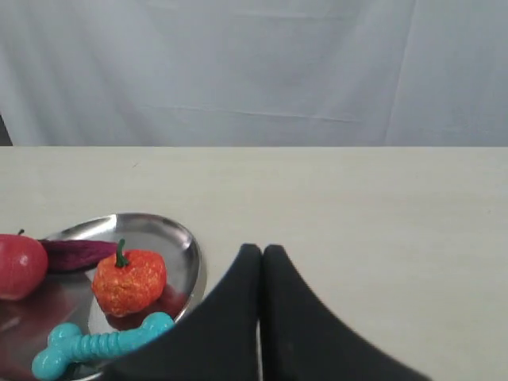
The gap from the gripper tips to the plate at (181, 239) is around forty-two centimetres.
In the wrist view, the vertical jog that puts the tool tip in line with the bone at (99, 345) is twenty-one centimetres down.
Measured sideways from the fingers, the position of the bone at (99, 345) is fifteen centimetres left.
Counting only the direction the gripper points, the bone at (99, 345) is ahead of the jaw tips by twenty centimetres.
